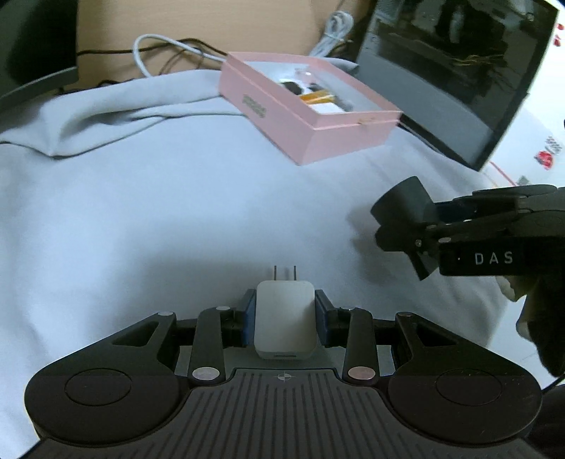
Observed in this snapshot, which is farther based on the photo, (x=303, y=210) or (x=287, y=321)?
(x=303, y=210)

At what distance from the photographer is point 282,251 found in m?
0.204

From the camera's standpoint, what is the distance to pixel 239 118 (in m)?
0.321

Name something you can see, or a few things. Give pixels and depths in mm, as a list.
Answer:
- white charger (284, 317): 129 mm

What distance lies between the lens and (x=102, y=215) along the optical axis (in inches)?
6.83

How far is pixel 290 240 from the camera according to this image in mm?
214

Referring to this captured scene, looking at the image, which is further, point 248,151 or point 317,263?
point 248,151

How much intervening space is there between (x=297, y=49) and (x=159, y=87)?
1.172 feet

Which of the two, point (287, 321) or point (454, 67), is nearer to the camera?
point (287, 321)

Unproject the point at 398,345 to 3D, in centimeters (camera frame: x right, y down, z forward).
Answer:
(4.0, 3.9, 8.1)

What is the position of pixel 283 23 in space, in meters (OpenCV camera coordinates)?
(-0.003, -0.419, 0.401)

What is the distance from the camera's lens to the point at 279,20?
0.391 meters

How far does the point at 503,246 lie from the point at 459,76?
44.4 centimetres

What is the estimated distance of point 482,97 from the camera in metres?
0.322

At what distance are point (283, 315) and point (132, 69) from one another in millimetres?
422

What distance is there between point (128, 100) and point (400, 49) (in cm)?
53.1

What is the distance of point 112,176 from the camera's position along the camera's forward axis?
201 mm

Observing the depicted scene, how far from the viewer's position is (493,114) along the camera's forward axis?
12.43 inches
